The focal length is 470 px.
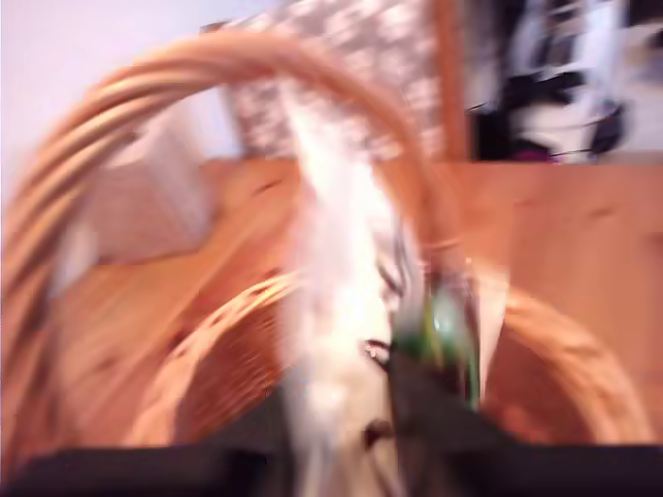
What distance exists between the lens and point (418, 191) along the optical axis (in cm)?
19.0

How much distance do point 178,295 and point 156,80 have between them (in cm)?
40.7

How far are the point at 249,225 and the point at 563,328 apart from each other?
0.413 meters

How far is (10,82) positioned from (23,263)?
0.491 meters

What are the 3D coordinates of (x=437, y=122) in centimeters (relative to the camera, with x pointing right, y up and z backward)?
(10.5, 13.9, -49.6)

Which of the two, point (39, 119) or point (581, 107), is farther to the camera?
point (581, 107)

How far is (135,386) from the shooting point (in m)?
0.401

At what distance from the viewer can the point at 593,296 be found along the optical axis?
0.340 meters

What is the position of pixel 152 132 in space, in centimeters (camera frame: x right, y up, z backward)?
(-19.9, 13.1, -50.3)

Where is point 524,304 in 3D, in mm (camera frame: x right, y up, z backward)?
(80, -22, -201)

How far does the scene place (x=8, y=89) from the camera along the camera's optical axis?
1.576 feet

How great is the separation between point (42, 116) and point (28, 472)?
567mm

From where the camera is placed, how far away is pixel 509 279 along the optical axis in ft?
1.226

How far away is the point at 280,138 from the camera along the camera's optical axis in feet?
2.053

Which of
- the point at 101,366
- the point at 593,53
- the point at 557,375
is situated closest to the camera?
the point at 557,375

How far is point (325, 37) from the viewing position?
51.6 centimetres

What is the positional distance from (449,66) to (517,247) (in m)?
0.197

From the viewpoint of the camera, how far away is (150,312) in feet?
1.549

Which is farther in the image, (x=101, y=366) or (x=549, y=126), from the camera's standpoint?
(x=549, y=126)

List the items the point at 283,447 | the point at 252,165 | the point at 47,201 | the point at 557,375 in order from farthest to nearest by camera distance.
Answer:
the point at 252,165
the point at 557,375
the point at 47,201
the point at 283,447

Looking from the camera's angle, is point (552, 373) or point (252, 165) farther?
point (252, 165)

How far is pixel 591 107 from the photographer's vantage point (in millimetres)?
1156

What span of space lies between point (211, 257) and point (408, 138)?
386 millimetres
